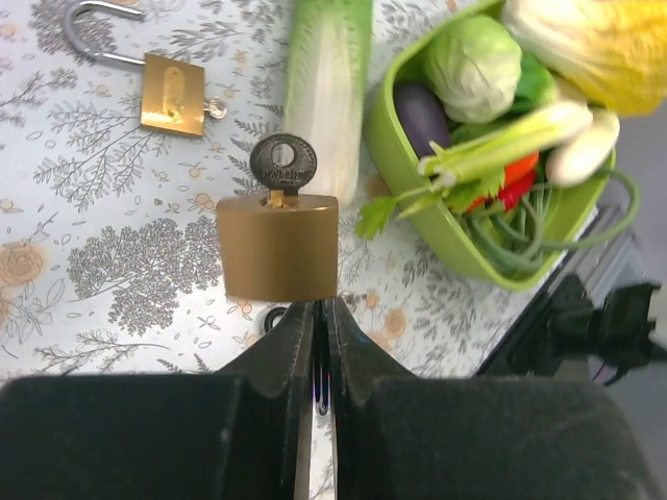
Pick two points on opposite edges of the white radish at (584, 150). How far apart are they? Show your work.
Actual size ≈ 12.0 cm
Endpoints: (552, 184), (617, 117)
Size in pixels = sqrt((617 - 552)^2 + (184 - 117)^2) = 93 px
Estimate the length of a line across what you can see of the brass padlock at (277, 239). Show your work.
Actual size ≈ 4.3 cm
Endpoints: (277, 133), (277, 301)
Size in pixels = 301 - 133 = 168 px
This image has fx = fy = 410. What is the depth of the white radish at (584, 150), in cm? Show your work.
Distance = focal length * actual size / size in pixels = 410 * 12.0 / 93 = 52.9 cm
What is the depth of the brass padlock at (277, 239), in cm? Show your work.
Distance = focal length * actual size / size in pixels = 410 * 4.3 / 168 = 10.5 cm
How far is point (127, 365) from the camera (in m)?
0.31
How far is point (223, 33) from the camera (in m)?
0.39
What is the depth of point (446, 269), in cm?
48.0
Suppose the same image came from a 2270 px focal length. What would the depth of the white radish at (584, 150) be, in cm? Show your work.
Distance = focal length * actual size / size in pixels = 2270 * 12.0 / 93 = 292.9 cm
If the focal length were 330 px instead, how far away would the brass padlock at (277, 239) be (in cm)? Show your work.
Distance = focal length * actual size / size in pixels = 330 * 4.3 / 168 = 8.4 cm
